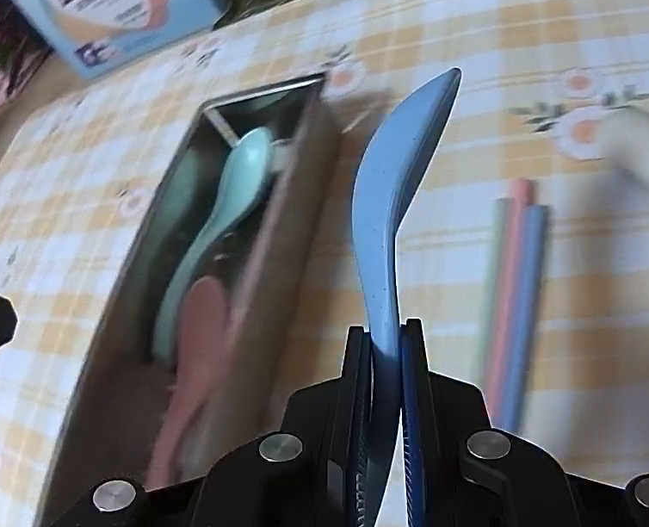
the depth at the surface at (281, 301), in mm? Estimated at 246 mm.
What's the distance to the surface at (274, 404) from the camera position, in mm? Estimated at 235 mm.
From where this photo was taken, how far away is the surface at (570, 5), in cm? Close to 28.7 cm.
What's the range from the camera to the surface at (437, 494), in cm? Estimated at 7.2 cm.
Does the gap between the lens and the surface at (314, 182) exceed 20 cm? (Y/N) Y
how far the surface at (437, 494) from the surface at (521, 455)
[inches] Around 0.6 in, point to point.
